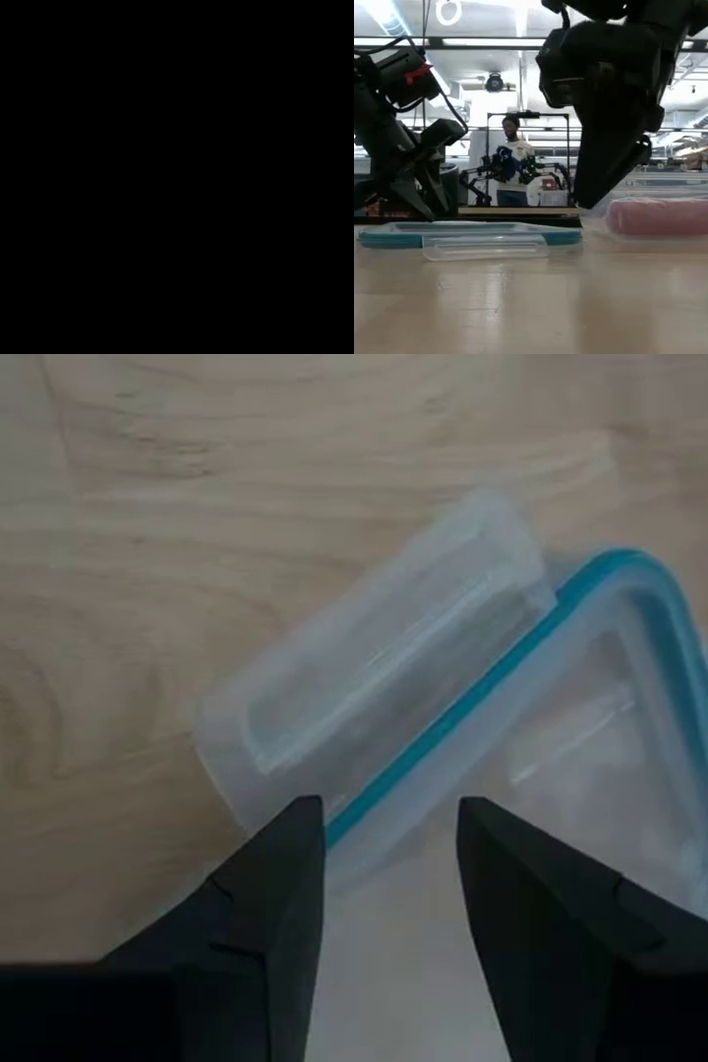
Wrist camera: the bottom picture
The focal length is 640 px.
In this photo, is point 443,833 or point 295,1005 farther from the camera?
point 443,833

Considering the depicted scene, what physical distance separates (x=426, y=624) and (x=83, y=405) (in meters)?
0.078

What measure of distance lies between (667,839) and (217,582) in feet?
0.547

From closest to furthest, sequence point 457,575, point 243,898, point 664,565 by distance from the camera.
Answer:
point 243,898 < point 457,575 < point 664,565

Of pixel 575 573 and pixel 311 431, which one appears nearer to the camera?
pixel 311 431

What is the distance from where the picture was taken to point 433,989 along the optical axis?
149 mm

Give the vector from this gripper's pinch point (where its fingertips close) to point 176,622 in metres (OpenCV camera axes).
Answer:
(-0.038, -0.035, 0.001)

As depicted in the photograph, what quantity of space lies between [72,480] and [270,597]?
0.128 feet

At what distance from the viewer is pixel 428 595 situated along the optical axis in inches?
5.59

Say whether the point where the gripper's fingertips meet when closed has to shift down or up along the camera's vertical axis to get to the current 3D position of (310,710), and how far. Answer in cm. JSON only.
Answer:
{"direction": "up", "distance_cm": 1.9}

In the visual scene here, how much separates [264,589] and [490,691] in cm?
6.4

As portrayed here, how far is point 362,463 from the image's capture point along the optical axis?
5.17 inches

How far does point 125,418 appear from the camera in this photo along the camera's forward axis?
0.343ft

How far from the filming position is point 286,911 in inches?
2.76

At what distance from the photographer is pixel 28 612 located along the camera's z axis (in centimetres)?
9.8

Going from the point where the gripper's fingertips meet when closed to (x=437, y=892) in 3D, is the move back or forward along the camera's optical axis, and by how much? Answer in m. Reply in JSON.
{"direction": "forward", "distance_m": 0.039}

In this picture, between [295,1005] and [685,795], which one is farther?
[685,795]

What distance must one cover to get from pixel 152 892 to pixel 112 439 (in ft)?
0.254

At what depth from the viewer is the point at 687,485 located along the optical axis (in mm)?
200

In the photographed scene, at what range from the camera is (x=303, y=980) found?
0.291 ft

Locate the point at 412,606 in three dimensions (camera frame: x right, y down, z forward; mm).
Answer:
(12, -22, 140)

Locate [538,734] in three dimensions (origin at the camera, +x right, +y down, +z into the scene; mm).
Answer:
(48, 7, 168)

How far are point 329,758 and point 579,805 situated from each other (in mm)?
85

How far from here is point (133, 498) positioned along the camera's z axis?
10.6 cm

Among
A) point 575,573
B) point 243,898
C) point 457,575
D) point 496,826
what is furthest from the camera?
point 575,573

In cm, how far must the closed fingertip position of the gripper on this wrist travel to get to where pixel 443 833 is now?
4.3

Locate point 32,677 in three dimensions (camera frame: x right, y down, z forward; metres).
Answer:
(-0.051, -0.005, 0.099)
